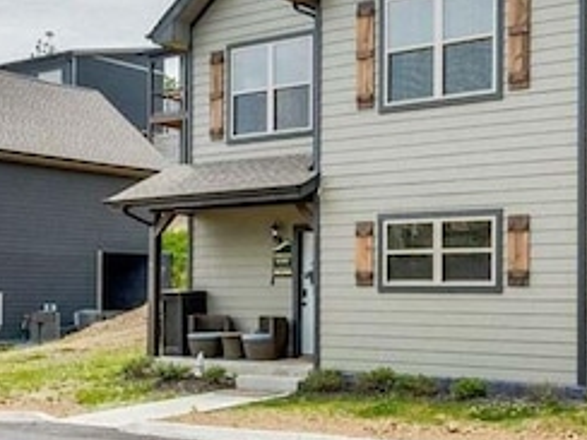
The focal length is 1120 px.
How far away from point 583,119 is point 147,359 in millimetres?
8443

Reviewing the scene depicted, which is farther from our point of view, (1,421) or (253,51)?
(253,51)

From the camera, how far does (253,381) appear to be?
16.5m

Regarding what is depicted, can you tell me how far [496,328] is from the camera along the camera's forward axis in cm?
1402

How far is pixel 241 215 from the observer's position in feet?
61.5

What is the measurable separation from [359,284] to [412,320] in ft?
3.20

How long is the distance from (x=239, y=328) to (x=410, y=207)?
4.94 metres

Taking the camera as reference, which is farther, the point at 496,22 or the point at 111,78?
the point at 111,78

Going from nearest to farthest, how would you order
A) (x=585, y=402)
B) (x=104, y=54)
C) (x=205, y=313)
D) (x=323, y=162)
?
(x=585, y=402), (x=323, y=162), (x=205, y=313), (x=104, y=54)

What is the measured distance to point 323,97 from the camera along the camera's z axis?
15994mm

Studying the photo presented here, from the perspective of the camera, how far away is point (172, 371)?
1741 cm

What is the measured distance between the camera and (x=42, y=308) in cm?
3039

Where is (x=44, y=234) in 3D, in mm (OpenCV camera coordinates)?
(-6658, 348, 30928)

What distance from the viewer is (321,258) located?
15823 mm

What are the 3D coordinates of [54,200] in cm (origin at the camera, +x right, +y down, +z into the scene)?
(-649, -56, 3124)

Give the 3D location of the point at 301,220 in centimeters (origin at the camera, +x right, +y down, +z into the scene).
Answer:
(14, -1, 1778)

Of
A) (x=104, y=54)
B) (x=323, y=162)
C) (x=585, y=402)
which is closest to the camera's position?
(x=585, y=402)

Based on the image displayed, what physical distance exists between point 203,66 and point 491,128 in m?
6.62

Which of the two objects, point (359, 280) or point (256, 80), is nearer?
point (359, 280)

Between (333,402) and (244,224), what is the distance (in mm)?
5072

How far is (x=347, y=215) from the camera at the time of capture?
15.6 meters

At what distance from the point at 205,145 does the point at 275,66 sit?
6.54 feet

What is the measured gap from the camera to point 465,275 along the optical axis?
14358 millimetres
